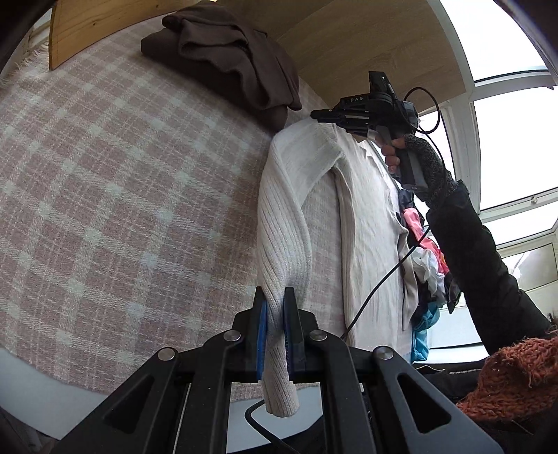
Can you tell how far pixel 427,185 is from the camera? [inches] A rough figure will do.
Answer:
About 10 in
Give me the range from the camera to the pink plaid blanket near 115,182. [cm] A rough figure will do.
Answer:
About 12 cm
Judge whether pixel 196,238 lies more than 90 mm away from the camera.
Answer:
Yes
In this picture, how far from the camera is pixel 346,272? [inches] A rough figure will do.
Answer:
About 13 in
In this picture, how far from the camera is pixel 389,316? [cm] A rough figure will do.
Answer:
About 47 cm
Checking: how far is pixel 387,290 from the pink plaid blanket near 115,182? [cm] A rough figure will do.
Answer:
About 57 cm
